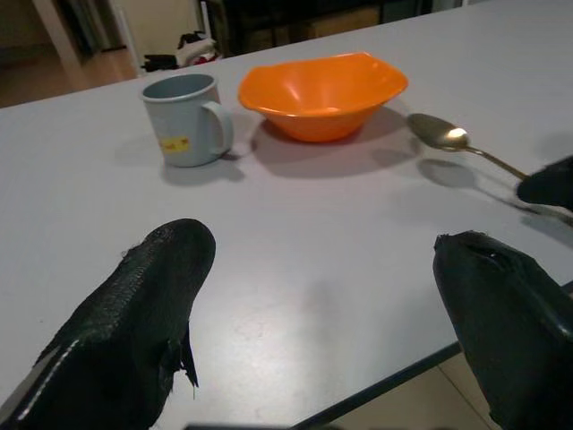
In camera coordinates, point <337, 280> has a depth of 25.2 cm.
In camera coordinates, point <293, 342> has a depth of 21.8 cm.
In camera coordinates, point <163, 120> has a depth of 35.8 cm.
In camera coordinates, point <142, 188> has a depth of 37.1 cm.
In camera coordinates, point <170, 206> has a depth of 34.2 cm.
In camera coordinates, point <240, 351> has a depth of 21.7 cm.
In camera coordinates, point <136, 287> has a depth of 6.6 cm.
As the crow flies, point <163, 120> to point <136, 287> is 32.5 cm.
